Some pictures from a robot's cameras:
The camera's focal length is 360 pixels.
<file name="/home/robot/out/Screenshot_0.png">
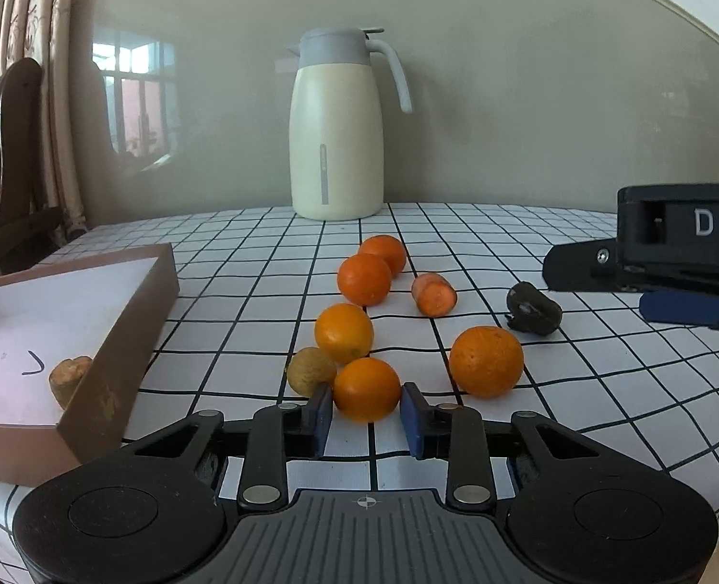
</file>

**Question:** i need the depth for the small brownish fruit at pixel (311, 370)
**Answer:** Approximately 170 mm

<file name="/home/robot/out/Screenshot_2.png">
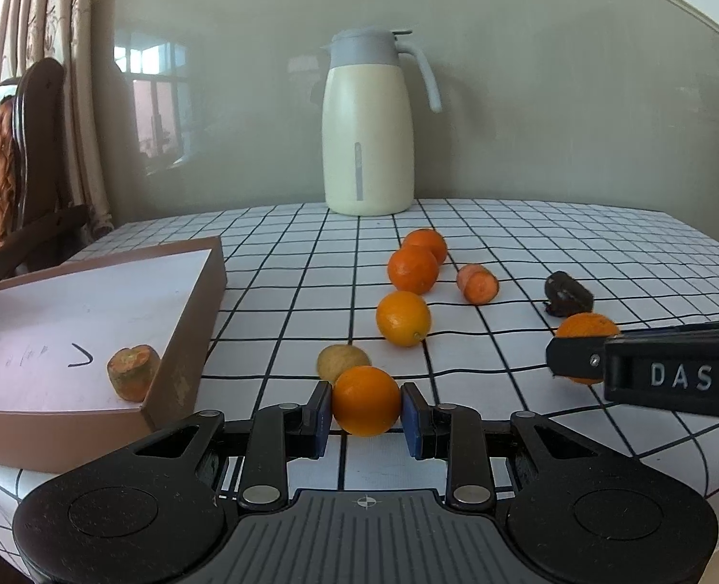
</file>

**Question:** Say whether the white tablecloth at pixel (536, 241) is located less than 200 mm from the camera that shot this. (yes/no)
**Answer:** No

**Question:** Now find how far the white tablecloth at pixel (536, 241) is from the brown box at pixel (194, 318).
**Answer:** Approximately 373 mm

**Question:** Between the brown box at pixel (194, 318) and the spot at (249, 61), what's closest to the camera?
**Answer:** The brown box at pixel (194, 318)

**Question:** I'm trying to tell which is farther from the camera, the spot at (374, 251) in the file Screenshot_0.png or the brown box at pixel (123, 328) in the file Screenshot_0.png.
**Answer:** The spot at (374, 251) in the file Screenshot_0.png

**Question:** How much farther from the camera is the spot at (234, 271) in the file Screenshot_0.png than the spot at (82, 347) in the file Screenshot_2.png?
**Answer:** 113 mm

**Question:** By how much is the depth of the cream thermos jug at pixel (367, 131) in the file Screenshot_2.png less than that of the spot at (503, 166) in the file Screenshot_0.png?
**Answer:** 132 mm

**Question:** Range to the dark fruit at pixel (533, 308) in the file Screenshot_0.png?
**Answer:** Approximately 214 mm

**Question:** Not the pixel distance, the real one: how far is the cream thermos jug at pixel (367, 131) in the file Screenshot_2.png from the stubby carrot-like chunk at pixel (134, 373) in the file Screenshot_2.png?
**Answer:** Approximately 400 mm

